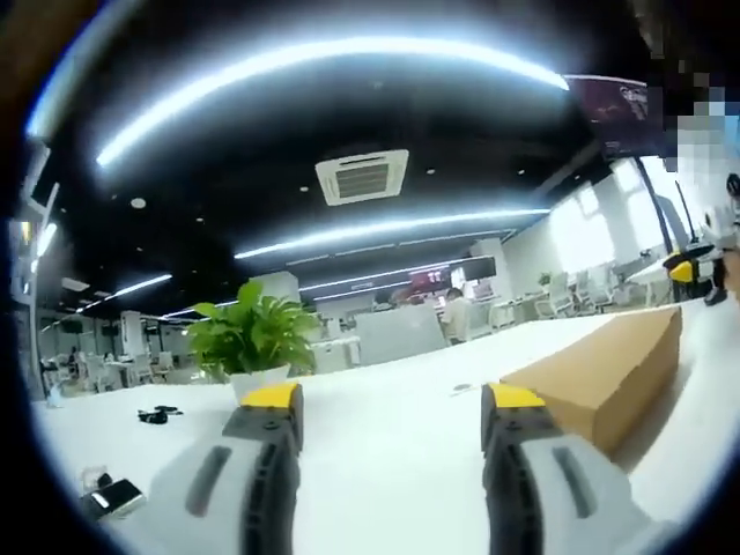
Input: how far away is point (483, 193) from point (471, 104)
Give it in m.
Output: 2.05
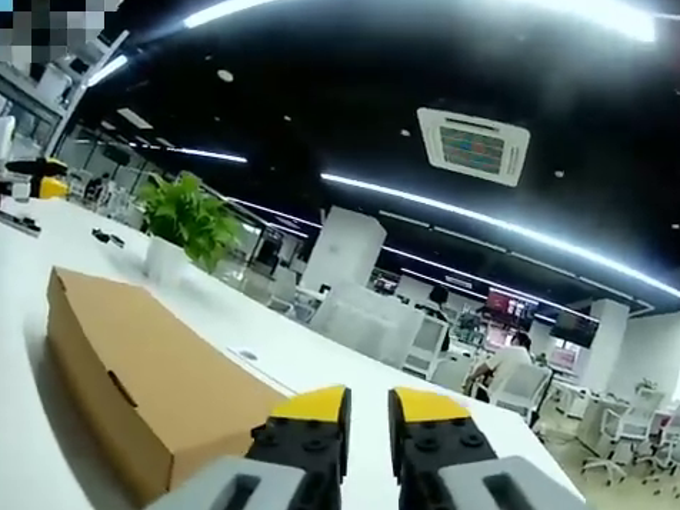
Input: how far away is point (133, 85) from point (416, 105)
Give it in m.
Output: 4.55
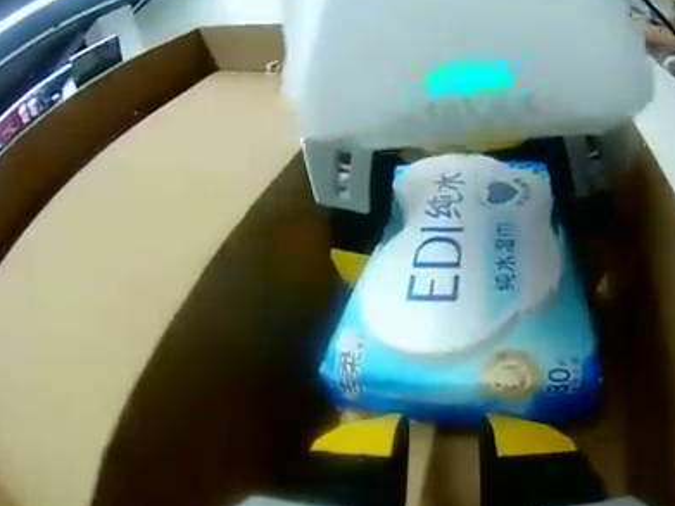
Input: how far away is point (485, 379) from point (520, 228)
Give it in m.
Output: 0.07
